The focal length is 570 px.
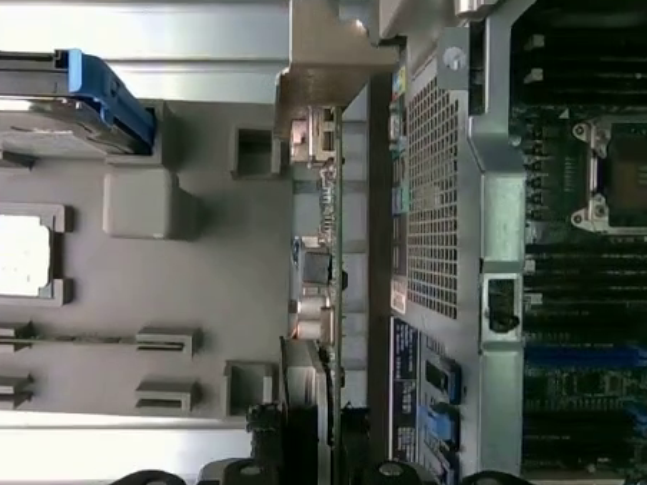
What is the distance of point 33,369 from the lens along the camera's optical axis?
0.35m

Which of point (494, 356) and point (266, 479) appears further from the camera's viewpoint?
point (494, 356)

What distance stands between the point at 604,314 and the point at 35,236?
1.196 ft

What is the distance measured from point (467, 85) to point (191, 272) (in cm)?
21.2

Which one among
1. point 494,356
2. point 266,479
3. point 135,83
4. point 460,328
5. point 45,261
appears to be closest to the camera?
point 266,479

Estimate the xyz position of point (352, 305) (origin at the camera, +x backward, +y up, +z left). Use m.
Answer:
(-0.376, -0.042, -0.019)

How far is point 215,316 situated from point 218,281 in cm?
2.4

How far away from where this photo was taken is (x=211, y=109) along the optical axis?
0.36m

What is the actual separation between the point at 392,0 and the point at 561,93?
140 mm

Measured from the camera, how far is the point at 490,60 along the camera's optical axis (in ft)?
0.75

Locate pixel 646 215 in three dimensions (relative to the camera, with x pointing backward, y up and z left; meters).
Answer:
(-0.374, 0.017, -0.205)

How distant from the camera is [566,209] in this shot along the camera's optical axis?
0.37 m

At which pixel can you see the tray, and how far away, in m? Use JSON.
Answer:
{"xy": [209, 285], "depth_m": 0.364}

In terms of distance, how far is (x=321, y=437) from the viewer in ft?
0.45

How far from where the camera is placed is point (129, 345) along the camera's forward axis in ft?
1.10

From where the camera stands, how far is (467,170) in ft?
0.75

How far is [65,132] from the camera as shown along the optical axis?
0.837 feet

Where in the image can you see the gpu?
(311,285)

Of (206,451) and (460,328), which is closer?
(460,328)
